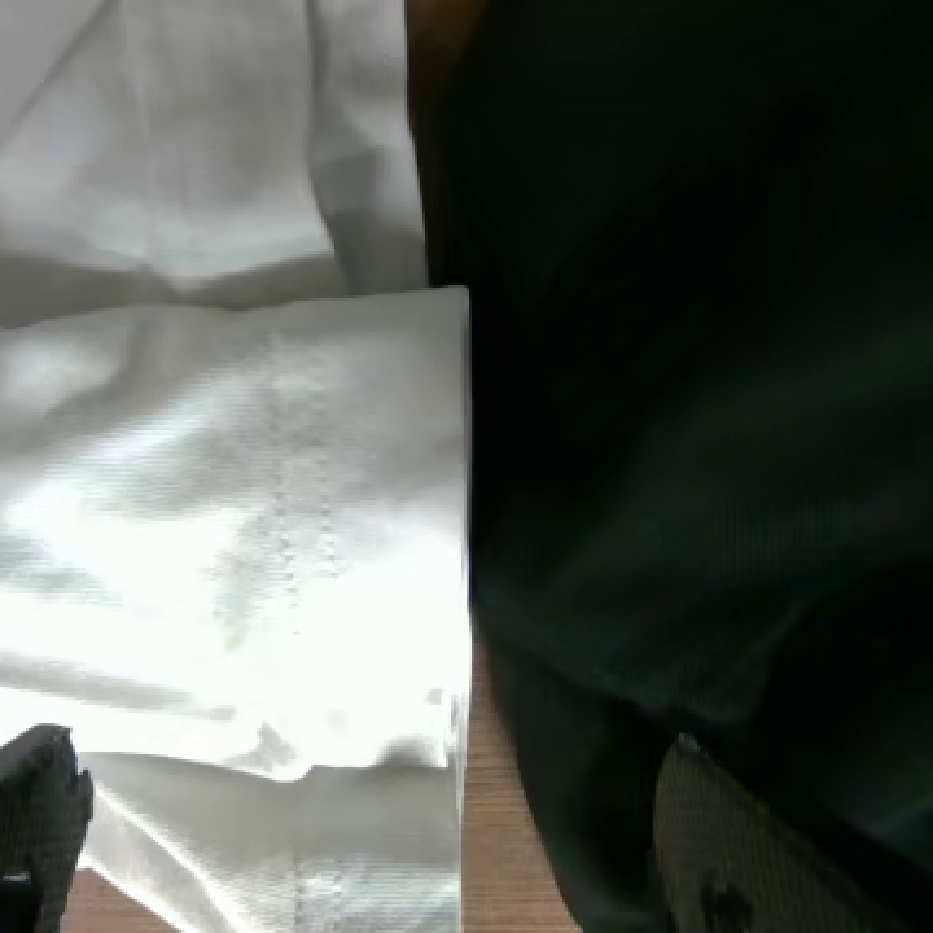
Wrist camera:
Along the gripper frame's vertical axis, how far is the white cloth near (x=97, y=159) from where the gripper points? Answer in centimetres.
up: 6.1 centimetres
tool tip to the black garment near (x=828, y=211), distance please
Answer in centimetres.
approximately 8.5 centimetres
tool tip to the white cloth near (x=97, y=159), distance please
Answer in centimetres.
approximately 8.8 centimetres
